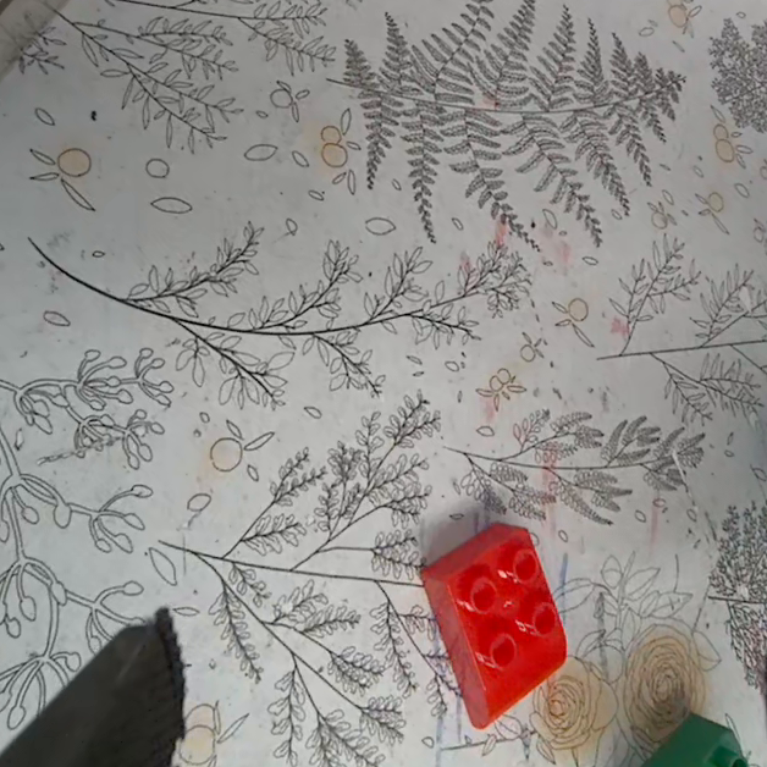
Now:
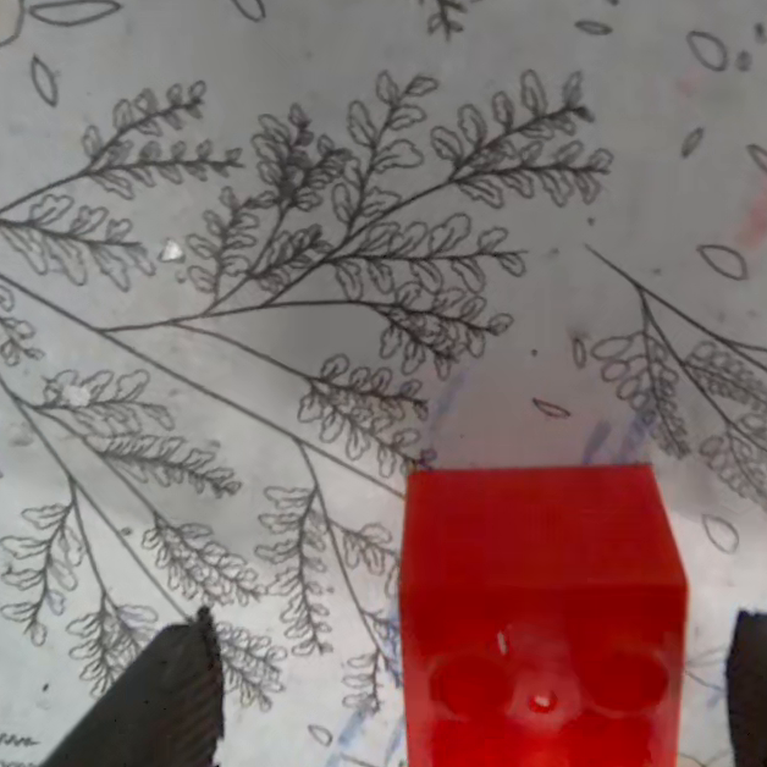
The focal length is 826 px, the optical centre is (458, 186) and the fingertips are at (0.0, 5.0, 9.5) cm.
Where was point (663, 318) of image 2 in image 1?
[477, 461]
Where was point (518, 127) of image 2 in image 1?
[408, 416]
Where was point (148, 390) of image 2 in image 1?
[314, 588]
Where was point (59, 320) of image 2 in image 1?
[274, 573]
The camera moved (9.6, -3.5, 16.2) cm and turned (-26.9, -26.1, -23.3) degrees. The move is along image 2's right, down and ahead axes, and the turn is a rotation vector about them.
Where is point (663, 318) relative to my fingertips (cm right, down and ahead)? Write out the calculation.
Same point in image 1: (477, 461)
Lens distortion: small, but non-square pixels can throw off triangulation
Estimated depth ≈ 10.0 cm
Right of the camera = (x - centre x) · depth / focal length = (663 - 458) · 10.0 / 826 = 2.5 cm
Down from the camera = (y - centre y) · depth / focal length = (318 - 186) · 10.0 / 826 = 1.6 cm
From the fingertips = (right, down, depth) - fingertips = (2.5, 1.6, 10.0) - (0.0, 5.0, 9.5) = (2.5, -3.4, 0.5) cm
If I closed now, would that point be between the fingertips? no
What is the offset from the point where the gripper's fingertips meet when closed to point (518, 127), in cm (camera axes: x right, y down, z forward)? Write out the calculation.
Same point in image 1: (408, 416)
Lens distortion: small, but non-square pixels can throw off triangulation
Estimated depth ≈ 9.2 cm
Right of the camera = (x - centre x) · depth / focal length = (518 - 458) · 9.2 / 826 = 0.7 cm
Down from the camera = (y - centre y) · depth / focal length = (127 - 186) · 9.2 / 826 = -0.7 cm
From the fingertips = (right, down, depth) - fingertips = (0.7, -0.7, 9.2) - (0.0, 5.0, 9.5) = (0.7, -5.7, -0.3) cm
If I closed now, would that point be between the fingertips? no
